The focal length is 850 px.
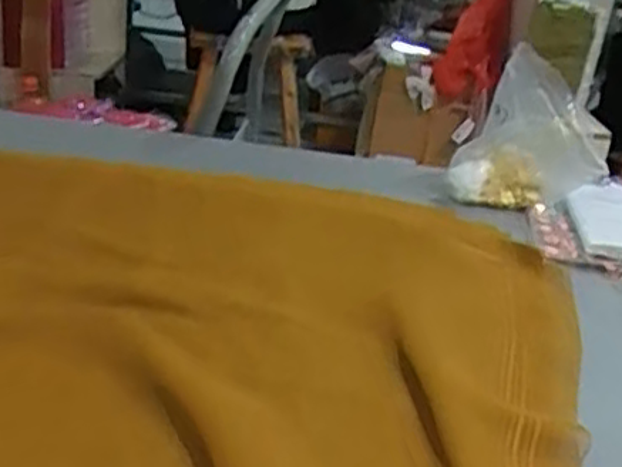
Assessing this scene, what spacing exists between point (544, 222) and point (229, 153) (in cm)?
45.5

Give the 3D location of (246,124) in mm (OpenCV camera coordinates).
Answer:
(-132, -225, 1763)

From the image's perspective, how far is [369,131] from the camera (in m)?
2.788

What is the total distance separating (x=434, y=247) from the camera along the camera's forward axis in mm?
920

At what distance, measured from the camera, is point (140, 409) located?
2.058 ft

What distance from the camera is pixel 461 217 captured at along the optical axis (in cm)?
103.1

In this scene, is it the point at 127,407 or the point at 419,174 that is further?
the point at 419,174

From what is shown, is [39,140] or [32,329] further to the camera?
[39,140]

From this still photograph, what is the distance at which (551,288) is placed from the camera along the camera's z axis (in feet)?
2.925

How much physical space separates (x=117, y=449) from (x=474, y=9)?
2.170m

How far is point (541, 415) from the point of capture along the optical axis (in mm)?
689

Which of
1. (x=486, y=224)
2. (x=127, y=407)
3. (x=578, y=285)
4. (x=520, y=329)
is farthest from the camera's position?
(x=486, y=224)

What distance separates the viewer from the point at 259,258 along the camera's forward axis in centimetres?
89.3

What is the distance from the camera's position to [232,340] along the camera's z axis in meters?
0.704

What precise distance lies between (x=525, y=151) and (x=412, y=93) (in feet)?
5.201

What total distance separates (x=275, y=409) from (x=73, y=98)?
2.172 meters

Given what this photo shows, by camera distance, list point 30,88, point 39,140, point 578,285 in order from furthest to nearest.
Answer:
1. point 30,88
2. point 39,140
3. point 578,285

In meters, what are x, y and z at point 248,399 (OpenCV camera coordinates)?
(-0.046, 0.122, 0.629)

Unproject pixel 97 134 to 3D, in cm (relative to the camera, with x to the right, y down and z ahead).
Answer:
(-29.2, -13.5, 116.3)

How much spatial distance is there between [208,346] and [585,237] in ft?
1.635

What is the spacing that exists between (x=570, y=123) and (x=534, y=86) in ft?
0.220

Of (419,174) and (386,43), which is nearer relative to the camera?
(419,174)

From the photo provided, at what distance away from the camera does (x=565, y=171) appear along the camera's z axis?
41.85 inches
